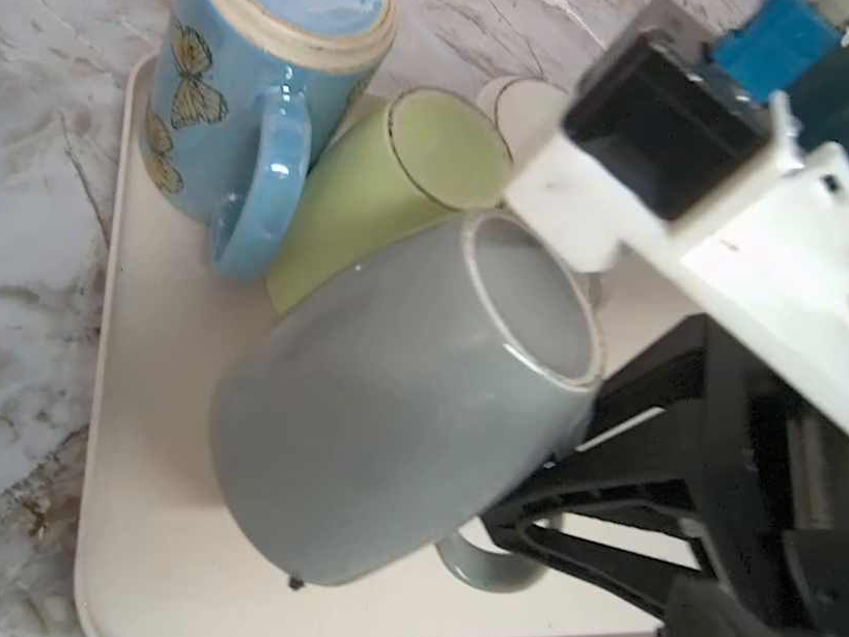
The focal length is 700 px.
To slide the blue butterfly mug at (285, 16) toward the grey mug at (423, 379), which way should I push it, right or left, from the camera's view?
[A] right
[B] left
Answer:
A
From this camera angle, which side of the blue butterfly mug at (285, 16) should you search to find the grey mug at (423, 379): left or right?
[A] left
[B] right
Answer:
B
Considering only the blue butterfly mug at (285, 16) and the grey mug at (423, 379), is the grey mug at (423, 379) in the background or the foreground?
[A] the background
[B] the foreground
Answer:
B
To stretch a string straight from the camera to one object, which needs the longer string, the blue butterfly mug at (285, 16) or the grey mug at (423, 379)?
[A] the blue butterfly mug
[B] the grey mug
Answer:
A
